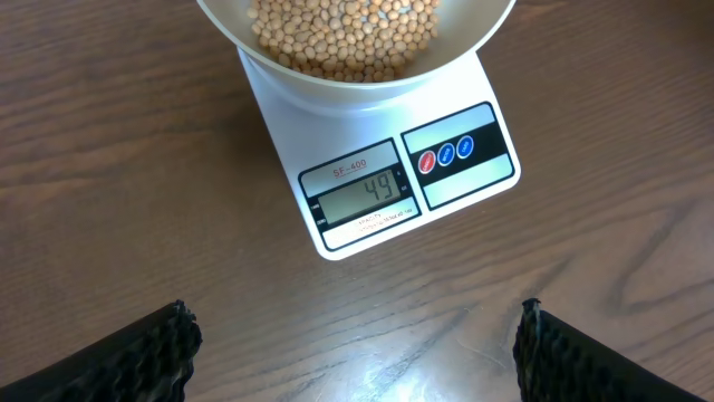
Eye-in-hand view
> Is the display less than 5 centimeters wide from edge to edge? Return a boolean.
True
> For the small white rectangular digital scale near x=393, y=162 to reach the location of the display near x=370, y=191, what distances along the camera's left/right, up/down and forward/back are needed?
1.5 centimeters left, 2.0 centimeters down and 0.2 centimeters back
